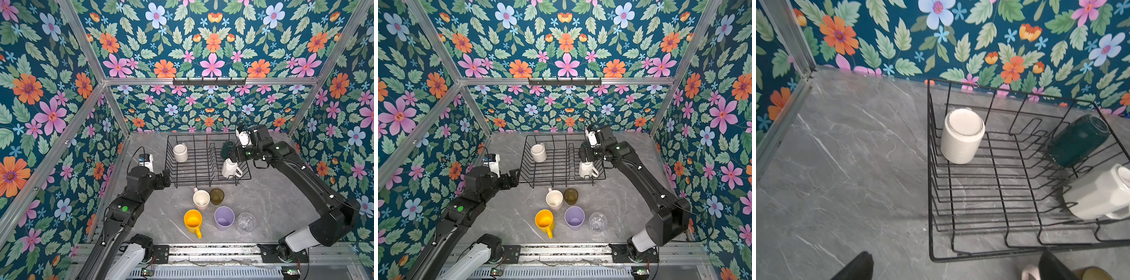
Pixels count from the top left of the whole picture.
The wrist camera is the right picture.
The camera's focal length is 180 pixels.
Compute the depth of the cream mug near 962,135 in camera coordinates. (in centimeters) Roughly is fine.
~34 centimeters

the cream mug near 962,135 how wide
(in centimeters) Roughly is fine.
~8 centimeters

